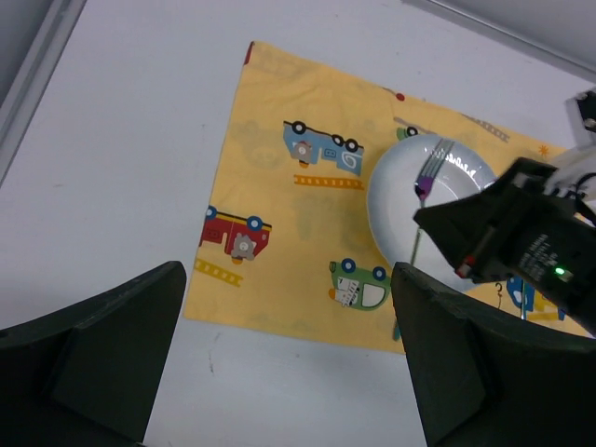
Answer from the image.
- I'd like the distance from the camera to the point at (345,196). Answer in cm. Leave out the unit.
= 46.4
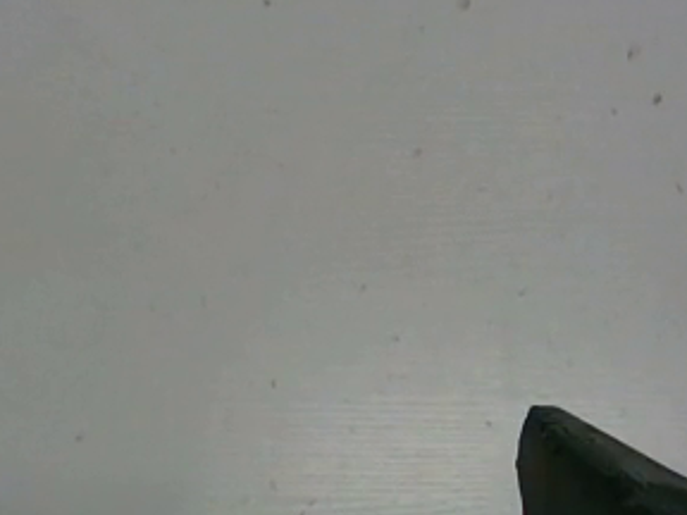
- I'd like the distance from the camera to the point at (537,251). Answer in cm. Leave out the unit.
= 44.5
